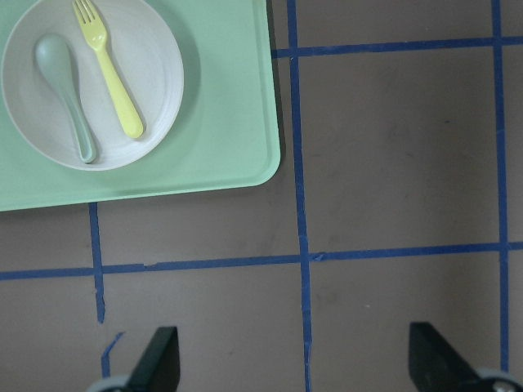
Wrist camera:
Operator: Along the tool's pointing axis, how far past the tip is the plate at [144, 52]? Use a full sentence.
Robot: In the gripper's forward direction, the gap from the tips to the plate at [144, 52] measures 29.0 cm.
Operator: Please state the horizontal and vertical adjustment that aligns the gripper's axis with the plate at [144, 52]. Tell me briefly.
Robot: Shift 15.0 cm left and 19.3 cm up.
